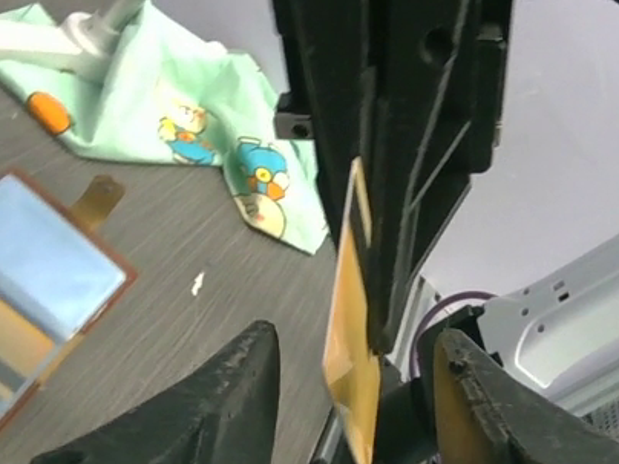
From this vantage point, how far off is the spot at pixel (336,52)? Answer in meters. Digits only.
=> 0.172
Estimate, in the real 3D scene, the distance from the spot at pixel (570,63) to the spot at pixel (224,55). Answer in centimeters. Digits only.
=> 35.4
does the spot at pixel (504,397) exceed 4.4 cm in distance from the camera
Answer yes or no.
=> Yes.
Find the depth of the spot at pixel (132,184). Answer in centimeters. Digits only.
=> 54.2
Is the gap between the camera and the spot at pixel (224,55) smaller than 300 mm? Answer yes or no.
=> No.
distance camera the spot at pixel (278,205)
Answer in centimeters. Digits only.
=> 63.0
